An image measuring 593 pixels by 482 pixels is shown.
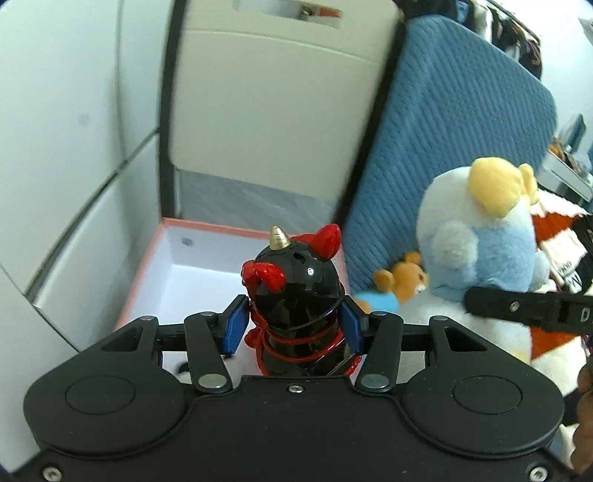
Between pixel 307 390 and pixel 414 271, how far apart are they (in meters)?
0.496

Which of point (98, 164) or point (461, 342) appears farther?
point (98, 164)

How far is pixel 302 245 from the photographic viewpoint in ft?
0.439

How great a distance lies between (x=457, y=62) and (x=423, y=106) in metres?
0.095

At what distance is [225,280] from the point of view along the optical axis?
1.702ft

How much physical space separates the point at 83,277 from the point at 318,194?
1.550 ft

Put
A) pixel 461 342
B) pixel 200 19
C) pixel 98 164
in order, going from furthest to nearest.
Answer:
1. pixel 98 164
2. pixel 200 19
3. pixel 461 342

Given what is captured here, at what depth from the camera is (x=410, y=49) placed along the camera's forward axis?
0.293 m

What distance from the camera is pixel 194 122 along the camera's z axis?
40.2cm

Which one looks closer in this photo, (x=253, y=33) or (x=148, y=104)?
(x=253, y=33)

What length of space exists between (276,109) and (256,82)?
54mm

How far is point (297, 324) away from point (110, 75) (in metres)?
0.514

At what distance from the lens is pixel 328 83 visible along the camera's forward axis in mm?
350

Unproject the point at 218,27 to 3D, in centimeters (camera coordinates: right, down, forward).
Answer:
(-11.5, -32.2, 29.8)

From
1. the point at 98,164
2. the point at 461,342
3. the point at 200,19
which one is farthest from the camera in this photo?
the point at 98,164

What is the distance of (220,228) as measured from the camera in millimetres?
451

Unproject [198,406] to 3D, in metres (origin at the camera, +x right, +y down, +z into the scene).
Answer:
(-0.022, 0.036, 0.053)

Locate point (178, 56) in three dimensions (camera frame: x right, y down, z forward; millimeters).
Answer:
(-184, -295, 324)

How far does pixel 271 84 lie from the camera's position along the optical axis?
0.357 metres

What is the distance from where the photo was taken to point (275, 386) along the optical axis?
2.51 inches

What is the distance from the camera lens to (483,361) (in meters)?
0.061

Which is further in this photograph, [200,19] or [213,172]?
[213,172]

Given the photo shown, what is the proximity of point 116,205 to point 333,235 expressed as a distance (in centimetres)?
54.6
